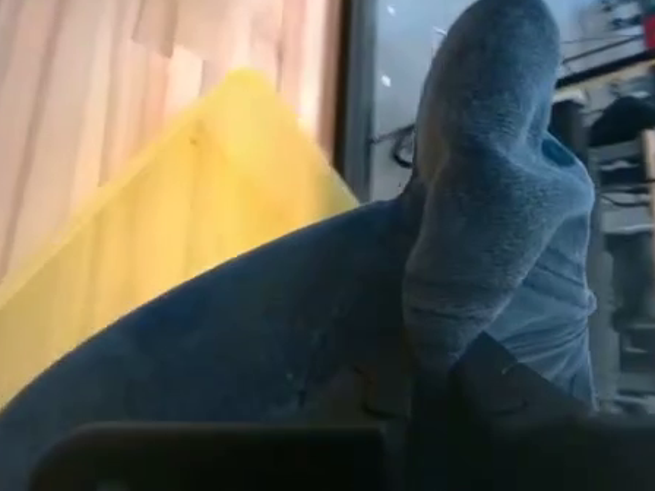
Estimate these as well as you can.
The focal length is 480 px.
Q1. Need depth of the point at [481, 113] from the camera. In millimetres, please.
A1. About 84 millimetres.

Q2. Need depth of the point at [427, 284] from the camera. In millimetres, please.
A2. About 83 millimetres.

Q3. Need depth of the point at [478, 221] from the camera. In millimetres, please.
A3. About 81 millimetres.

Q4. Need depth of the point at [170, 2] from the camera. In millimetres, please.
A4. About 332 millimetres.

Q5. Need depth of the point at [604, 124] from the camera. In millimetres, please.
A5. About 2635 millimetres.

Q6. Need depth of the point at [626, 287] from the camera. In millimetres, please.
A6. About 2639 millimetres.

